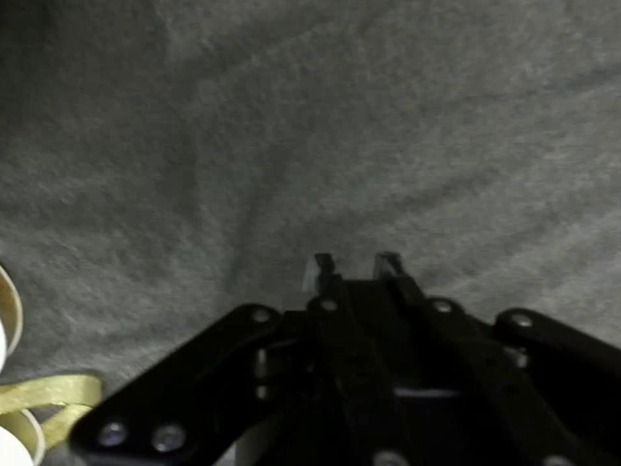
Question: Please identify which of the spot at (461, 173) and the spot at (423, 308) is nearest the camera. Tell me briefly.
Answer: The spot at (423, 308).

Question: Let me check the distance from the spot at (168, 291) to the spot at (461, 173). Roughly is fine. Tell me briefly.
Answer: 16cm or so.

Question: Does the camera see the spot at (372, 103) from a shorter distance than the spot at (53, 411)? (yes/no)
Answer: Yes

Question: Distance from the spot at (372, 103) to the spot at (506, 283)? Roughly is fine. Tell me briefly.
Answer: About 13cm, straight-line.

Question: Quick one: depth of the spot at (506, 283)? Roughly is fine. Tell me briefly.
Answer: I'd say 27cm.

